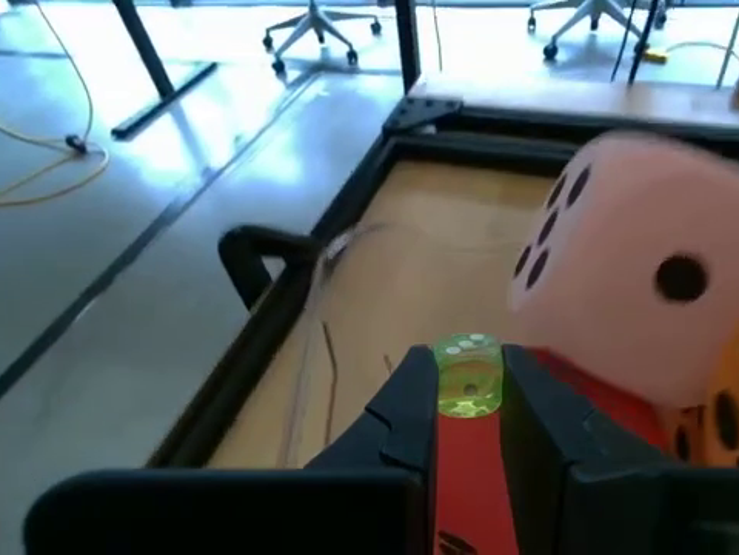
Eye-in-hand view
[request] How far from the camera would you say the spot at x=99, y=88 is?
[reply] approximately 2.86 metres
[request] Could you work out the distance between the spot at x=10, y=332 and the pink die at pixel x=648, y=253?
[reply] approximately 1.93 metres
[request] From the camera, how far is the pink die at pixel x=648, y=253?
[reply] approximately 0.15 metres
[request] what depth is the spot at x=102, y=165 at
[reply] approximately 2.29 metres
